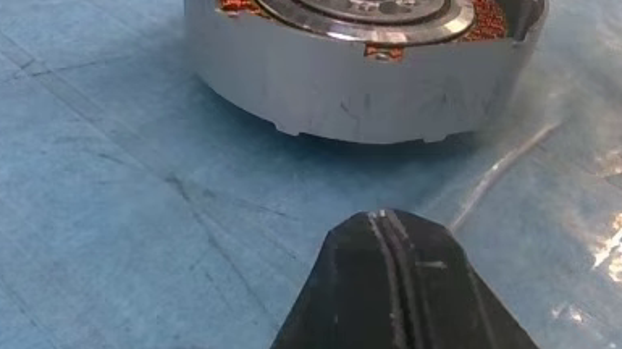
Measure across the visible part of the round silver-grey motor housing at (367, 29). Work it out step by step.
True size ≈ 8.2 cm
Edge pixels: (184, 10), (533, 47)
Apparent size = √((533 − 184)² + (47 − 10)²) = 351 px
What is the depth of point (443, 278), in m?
0.08
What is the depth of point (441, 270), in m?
0.08
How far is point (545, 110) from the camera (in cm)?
18.4
